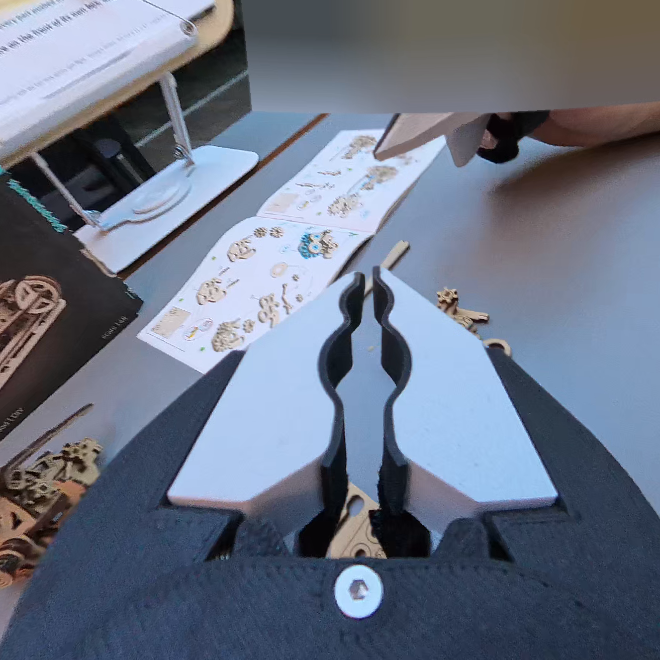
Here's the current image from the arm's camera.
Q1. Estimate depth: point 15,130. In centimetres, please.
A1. I'd say 32.4cm.

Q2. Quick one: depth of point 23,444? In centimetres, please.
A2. I'd estimate 31.2cm.

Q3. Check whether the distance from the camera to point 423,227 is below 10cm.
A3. no

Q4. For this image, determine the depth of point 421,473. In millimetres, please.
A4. It's roughly 68mm from the lens.

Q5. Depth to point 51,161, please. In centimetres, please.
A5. It's 116.9cm away.

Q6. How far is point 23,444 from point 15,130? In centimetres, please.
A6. Straight line: 23.0cm.

